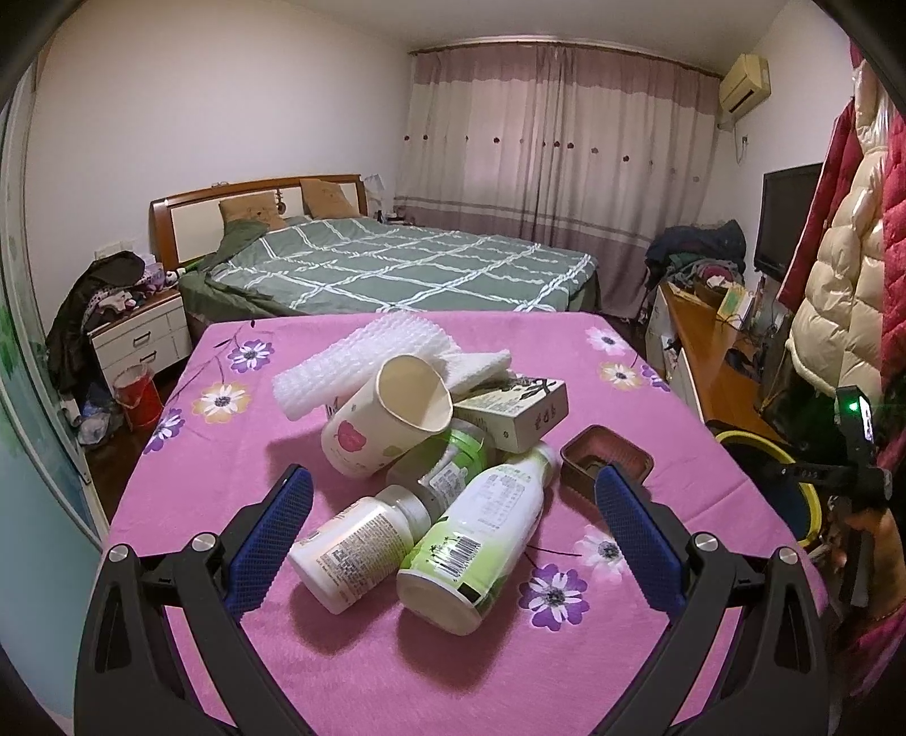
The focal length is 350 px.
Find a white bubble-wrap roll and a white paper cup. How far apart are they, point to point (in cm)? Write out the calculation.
White bubble-wrap roll: at (362, 357), depth ~ 26.8 cm
White paper cup: at (390, 422), depth ~ 19.8 cm
Offset across the image ~ 5.3 cm
Depth offset = 26.8 - 19.8 = 7.0 cm
Total distance = sqrt(offset across the image**2 + depth offset**2) = sqrt(5.3**2 + 7.0**2) = 8.8 cm
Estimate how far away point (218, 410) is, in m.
0.301
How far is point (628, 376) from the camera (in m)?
0.416
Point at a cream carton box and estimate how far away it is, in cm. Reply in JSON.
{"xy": [518, 408], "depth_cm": 23.4}
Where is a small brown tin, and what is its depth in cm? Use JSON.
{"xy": [610, 443], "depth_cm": 27.7}
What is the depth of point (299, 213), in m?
2.212
